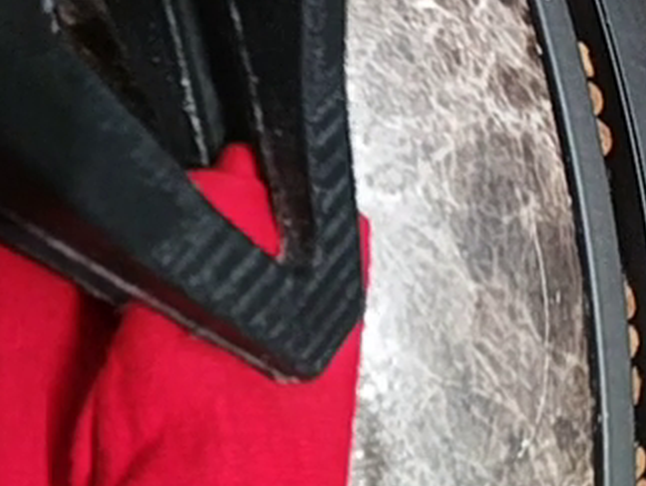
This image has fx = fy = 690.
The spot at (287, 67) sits 76 mm from the camera.
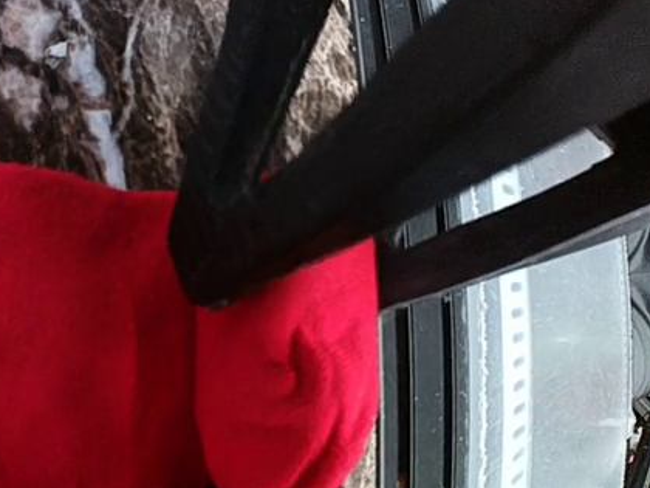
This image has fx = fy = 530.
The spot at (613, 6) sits 31 mm from the camera.
